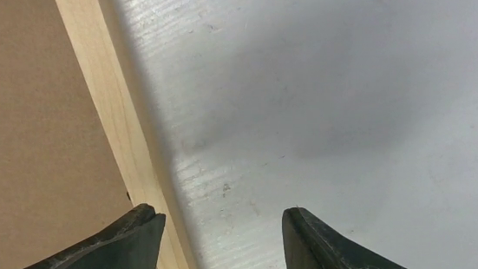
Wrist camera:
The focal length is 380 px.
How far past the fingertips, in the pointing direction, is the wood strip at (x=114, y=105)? 0.036 m
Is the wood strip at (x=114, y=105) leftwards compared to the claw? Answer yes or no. yes
